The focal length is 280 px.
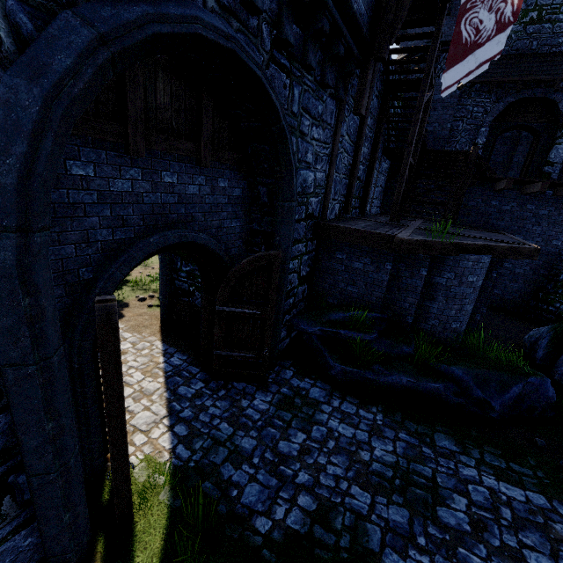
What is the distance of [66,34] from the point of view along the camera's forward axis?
2.22 m

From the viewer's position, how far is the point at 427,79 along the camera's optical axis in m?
8.28

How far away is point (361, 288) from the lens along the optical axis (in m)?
8.60

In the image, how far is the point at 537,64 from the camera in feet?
40.9

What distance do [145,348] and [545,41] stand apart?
20.5 meters

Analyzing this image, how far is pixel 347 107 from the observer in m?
8.12

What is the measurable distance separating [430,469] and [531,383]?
149 inches

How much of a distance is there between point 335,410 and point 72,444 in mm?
5041

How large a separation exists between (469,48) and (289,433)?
29.5ft

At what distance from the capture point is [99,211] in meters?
3.85

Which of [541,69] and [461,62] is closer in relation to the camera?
[461,62]

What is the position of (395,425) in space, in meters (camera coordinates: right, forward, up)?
(2.48, 6.12, -3.13)

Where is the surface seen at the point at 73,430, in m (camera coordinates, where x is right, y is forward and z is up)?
(-2.34, 3.17, -1.68)

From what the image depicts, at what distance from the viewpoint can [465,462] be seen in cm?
525

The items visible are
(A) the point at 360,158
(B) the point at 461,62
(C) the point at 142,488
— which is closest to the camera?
(C) the point at 142,488

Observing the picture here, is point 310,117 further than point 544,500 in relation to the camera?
Yes

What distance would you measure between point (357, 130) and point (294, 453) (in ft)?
31.5

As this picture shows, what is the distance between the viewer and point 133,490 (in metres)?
4.55

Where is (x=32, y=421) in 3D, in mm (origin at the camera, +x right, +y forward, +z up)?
(-2393, 2711, -1351)

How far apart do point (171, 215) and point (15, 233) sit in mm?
2842

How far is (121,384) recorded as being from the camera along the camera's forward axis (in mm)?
3330

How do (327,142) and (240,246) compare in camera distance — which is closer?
(240,246)

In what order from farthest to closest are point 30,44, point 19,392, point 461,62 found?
point 461,62 > point 19,392 > point 30,44
